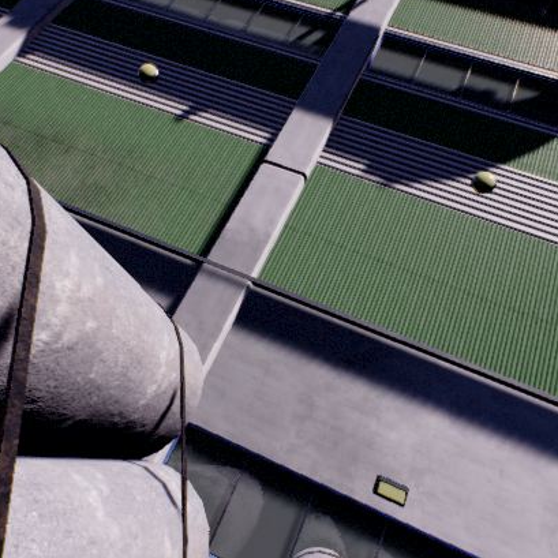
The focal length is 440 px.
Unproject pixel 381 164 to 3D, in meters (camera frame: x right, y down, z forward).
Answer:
(2.19, -2.45, 8.98)

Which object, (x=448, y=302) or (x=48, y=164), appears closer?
(x=448, y=302)

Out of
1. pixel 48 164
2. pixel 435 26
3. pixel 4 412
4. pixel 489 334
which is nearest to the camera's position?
pixel 4 412

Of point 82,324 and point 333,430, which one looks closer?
point 82,324

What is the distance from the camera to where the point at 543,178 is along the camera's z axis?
8.53m

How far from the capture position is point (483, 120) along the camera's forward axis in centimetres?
922

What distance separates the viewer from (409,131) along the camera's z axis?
364 inches

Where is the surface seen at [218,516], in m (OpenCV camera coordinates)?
(-0.87, 3.55, 6.93)

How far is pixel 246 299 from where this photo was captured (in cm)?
808

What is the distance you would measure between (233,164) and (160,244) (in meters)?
2.36

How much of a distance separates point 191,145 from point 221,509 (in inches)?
275

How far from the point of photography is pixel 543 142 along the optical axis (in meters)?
8.87

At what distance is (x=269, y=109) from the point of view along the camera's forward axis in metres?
9.79

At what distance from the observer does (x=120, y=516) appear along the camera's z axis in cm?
377

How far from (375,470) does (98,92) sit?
9918mm

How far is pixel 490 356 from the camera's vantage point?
7.29 m

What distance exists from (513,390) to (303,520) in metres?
3.94

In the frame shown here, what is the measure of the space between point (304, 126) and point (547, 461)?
300 inches

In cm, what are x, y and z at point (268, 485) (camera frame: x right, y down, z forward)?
(-13, 317, 702)

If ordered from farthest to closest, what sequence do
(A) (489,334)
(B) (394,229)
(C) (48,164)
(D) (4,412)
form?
1. (C) (48,164)
2. (B) (394,229)
3. (A) (489,334)
4. (D) (4,412)

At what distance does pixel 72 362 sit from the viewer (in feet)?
11.0

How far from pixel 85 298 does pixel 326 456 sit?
16.3ft

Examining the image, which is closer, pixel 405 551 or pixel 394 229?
pixel 405 551
